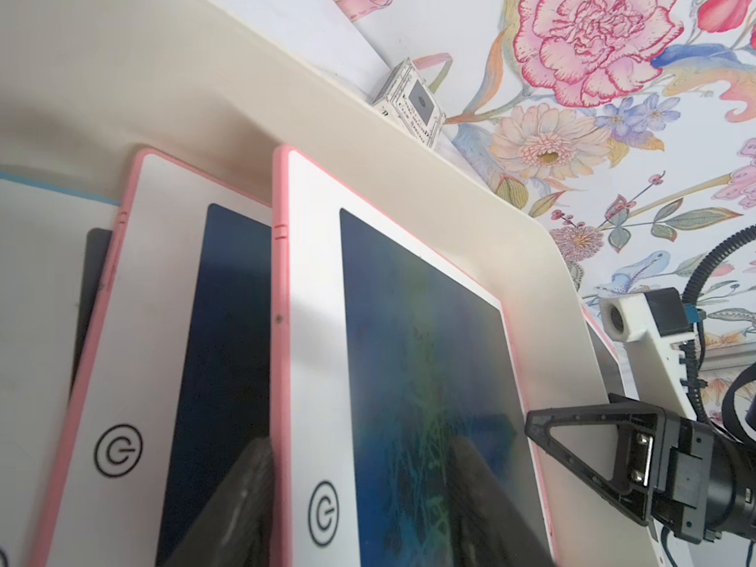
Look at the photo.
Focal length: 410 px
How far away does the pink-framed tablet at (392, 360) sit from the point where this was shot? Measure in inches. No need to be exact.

Roughly 6 inches.

